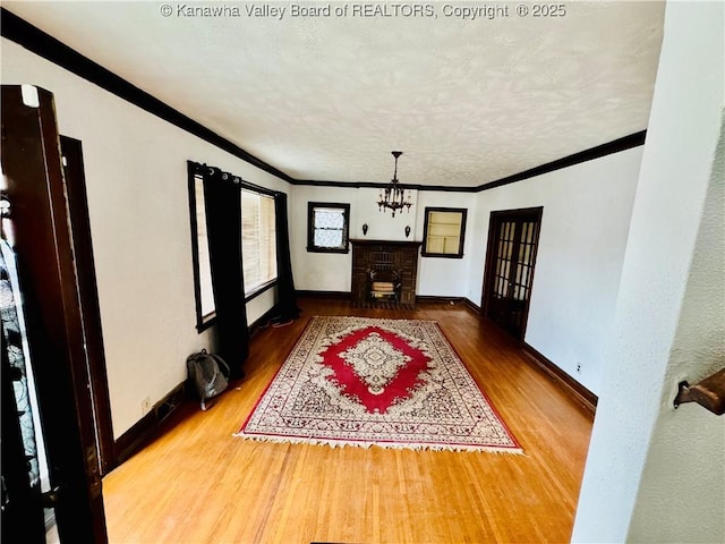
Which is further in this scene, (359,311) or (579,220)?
(359,311)

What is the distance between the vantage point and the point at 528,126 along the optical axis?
2.38 m

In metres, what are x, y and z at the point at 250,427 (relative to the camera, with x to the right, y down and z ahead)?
(-0.86, 1.20, 2.38)

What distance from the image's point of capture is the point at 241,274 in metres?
3.47

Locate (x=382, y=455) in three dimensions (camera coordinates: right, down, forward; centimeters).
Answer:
(14, 129, 218)

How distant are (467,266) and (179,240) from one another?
17.2 feet

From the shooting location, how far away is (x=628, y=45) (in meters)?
1.31

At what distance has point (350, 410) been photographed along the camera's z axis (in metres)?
2.65

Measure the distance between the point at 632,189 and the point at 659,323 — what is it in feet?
8.21

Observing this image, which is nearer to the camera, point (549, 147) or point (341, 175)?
point (549, 147)

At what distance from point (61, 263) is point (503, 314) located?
521 cm

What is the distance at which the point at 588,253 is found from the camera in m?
3.00

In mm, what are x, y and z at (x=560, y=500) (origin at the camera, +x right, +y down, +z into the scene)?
(1191, 1375, 1865)

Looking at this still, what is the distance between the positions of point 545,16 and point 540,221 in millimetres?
3104

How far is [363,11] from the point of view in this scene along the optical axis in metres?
1.17

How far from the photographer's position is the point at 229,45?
143 centimetres

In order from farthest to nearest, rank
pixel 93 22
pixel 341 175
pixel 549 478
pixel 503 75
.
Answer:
1. pixel 341 175
2. pixel 549 478
3. pixel 503 75
4. pixel 93 22

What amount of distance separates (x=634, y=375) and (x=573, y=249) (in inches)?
119

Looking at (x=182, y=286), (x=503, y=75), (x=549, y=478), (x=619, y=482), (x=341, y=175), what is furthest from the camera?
(x=341, y=175)

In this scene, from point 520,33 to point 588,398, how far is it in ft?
9.94

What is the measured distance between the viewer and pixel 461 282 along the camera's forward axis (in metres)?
6.38

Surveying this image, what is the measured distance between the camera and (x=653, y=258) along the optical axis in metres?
0.66

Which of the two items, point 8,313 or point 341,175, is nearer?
point 8,313
